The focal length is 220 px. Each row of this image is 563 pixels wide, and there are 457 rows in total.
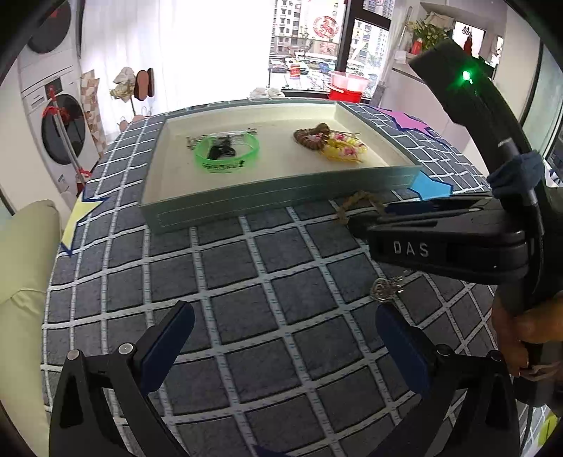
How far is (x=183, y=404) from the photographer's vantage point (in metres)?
0.090

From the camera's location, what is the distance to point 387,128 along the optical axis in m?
0.357

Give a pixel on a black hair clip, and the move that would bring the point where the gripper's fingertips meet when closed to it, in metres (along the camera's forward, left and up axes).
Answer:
(221, 149), offset (0.090, 0.069, 0.136)

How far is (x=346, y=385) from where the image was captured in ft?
0.346

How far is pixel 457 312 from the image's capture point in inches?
5.32

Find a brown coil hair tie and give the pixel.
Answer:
(311,137)

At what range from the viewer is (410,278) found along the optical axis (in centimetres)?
15.5

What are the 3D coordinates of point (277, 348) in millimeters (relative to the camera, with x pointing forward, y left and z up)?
(119, 4, -65)

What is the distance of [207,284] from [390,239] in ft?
0.384

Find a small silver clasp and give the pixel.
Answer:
[383,290]

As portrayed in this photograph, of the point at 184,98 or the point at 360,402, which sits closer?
the point at 360,402

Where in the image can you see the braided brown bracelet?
(355, 206)

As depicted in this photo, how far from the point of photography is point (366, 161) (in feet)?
0.834

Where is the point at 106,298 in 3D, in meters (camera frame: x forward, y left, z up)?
(0.122, 0.137, -0.045)

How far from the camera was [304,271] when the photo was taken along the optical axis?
153 mm

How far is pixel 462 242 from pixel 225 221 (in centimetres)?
16.4

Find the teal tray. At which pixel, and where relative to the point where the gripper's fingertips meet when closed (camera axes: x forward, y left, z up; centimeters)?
(281,200), offset (5.1, 0.2, 6.8)

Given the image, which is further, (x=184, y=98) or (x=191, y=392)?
(x=184, y=98)

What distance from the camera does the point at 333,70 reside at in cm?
158.5

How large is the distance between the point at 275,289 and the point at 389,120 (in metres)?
0.471

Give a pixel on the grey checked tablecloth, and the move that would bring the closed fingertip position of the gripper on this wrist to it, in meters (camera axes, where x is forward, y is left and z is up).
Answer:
(246, 267), offset (0.021, 0.026, 0.015)

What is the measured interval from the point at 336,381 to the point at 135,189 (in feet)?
0.844
